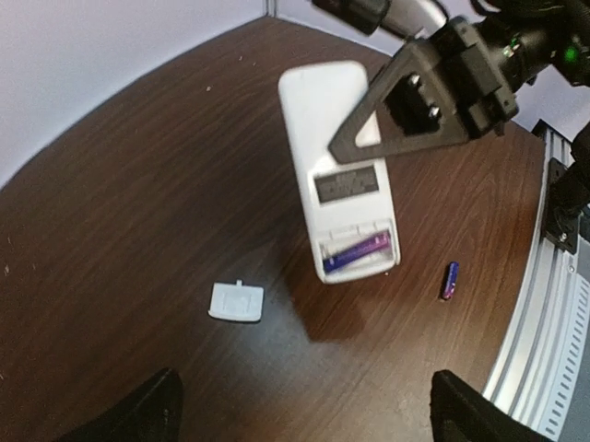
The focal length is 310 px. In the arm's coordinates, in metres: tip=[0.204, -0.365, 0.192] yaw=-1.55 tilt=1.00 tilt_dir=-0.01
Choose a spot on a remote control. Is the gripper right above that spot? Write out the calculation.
Remote control: at (318, 106)
Spot straight below the gripper: (297, 402)
Error right in the picture ≈ 0.007 m
Error up in the picture ≈ 0.145 m
Picture right, in the arm's axes = (cos(yaw), sin(yaw)) = (cos(-1.55), sin(-1.55)) = (0.021, -1.000)
Picture up, in the arm's axes = (-sin(yaw), cos(yaw)) = (1.000, 0.021)
Move = error right × picture right + error up × picture up = 0.007 × (0.021, -1.000) + 0.145 × (1.000, 0.021) = (0.145, -0.004) m
Goal = tip + move = (0.204, -0.365) + (0.145, -0.004) = (0.349, -0.369) m
Distance to move = √(0.145² + (-0.004)²) = 0.145 m
Lined up (within 0.02 m)? 0.145 ≥ 0.02, so no
